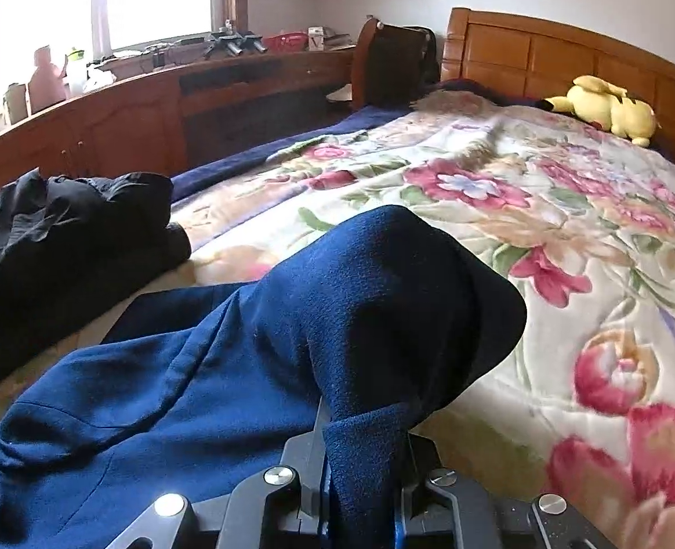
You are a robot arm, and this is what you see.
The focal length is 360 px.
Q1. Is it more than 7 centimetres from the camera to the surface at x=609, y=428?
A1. yes

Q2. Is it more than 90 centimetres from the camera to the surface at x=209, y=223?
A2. no

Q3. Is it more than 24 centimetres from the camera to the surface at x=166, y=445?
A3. no

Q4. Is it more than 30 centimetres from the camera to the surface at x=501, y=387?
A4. no

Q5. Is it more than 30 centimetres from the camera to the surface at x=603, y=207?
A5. yes

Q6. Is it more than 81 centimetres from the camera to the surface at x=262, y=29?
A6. yes

